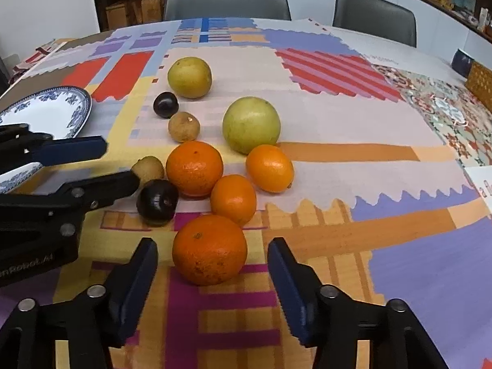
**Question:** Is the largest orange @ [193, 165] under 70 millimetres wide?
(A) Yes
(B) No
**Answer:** (A) Yes

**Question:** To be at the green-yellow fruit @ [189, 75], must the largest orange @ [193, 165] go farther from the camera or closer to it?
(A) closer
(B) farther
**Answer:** (B) farther

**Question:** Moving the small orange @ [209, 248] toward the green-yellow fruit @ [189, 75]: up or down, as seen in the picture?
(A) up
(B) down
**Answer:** (A) up

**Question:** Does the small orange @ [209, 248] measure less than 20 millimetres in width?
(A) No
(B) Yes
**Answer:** (A) No

